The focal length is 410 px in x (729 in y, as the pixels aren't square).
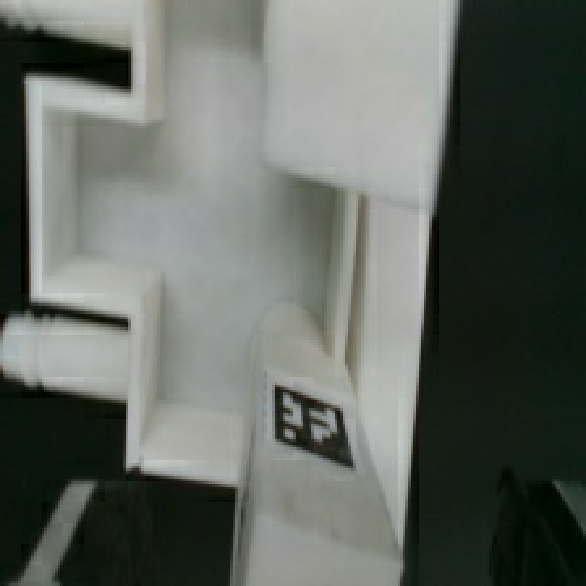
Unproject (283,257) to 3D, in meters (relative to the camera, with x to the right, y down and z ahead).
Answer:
(-0.005, -0.007, 0.162)

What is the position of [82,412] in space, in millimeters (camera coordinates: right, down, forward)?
(-86, 28, 166)

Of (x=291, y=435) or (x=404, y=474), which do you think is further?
(x=404, y=474)

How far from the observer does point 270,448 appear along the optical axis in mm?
98

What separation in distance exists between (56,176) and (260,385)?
80 millimetres

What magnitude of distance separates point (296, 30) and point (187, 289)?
0.345 ft

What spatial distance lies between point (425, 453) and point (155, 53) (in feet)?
0.46

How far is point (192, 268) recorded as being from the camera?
160 mm

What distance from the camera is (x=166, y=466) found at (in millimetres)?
142

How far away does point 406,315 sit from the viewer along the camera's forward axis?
0.14m

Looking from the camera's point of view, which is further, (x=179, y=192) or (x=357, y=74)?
(x=179, y=192)

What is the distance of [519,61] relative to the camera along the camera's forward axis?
15.8cm

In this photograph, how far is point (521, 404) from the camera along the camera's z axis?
7.06 inches

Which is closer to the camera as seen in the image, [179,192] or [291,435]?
[291,435]

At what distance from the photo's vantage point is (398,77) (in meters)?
0.07

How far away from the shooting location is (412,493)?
0.18m

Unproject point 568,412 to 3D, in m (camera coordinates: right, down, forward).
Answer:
(0.119, 0.030, 0.181)

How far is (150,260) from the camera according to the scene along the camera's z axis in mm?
159

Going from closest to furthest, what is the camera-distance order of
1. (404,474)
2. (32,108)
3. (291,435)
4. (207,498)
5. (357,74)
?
(357,74) < (291,435) < (32,108) < (404,474) < (207,498)

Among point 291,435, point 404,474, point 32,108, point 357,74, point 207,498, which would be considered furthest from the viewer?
point 207,498

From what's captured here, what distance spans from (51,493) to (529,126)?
0.21 metres

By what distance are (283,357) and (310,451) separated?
3.4 centimetres

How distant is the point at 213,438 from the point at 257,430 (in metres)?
0.06
